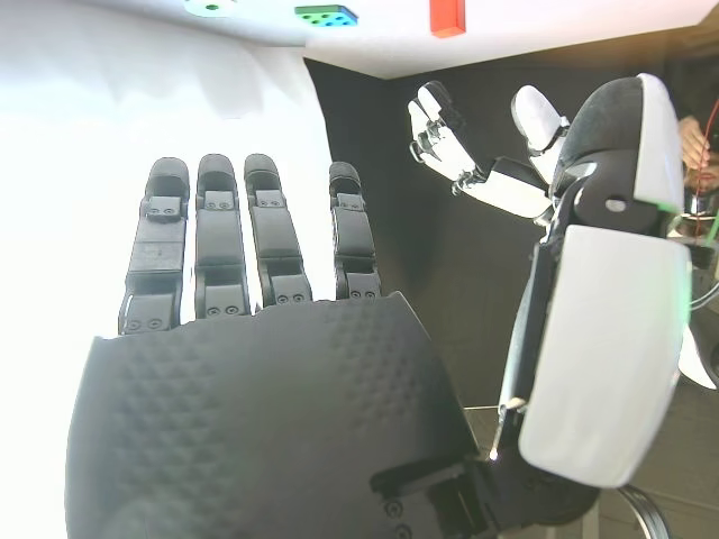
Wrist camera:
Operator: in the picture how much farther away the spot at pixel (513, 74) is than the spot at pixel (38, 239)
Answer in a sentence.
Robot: Along the optical axis, the spot at pixel (513, 74) lies beyond the spot at pixel (38, 239) by 45.2 cm.
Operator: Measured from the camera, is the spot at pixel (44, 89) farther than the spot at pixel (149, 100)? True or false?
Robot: false
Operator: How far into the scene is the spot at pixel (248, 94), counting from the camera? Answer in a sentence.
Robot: The camera's distance to the spot at pixel (248, 94) comes out to 50.8 cm.
